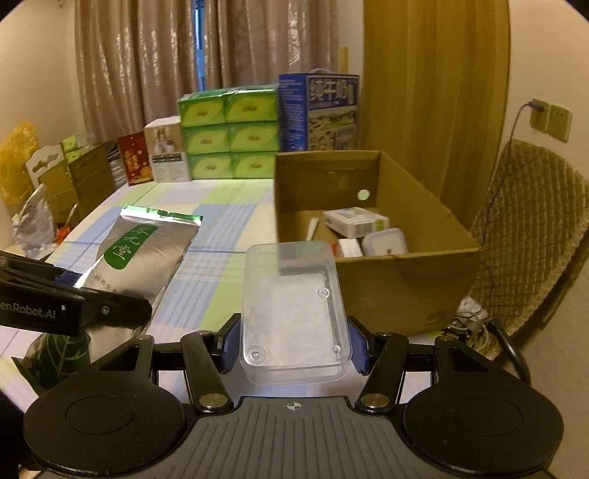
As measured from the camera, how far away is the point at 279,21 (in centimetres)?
110.2

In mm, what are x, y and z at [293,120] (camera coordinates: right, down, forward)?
(-1, -324, 609)

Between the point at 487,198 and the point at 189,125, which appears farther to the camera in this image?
the point at 487,198

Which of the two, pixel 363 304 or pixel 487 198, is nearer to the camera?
pixel 363 304

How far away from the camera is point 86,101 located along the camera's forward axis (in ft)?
4.400

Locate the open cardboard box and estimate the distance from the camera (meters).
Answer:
(398, 280), 0.248 meters

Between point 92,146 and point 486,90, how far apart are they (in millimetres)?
1838

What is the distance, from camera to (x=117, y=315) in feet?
0.479

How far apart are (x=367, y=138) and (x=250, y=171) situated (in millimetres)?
358

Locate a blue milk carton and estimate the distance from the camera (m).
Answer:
[318, 111], 0.602 m

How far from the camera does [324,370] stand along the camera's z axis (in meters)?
0.109

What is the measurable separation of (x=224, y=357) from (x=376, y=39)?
0.822m

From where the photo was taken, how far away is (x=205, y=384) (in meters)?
0.065

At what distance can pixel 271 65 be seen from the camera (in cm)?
128.1

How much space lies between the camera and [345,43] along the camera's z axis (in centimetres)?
87.7

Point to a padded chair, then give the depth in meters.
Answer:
[530,228], 0.510 meters

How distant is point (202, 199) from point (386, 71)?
0.612 m

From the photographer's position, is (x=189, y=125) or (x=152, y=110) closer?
(x=189, y=125)

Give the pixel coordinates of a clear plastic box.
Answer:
(293,310)

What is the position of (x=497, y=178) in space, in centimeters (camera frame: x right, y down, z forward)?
(61.7, -23.1, 64.6)

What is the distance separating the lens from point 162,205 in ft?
2.060
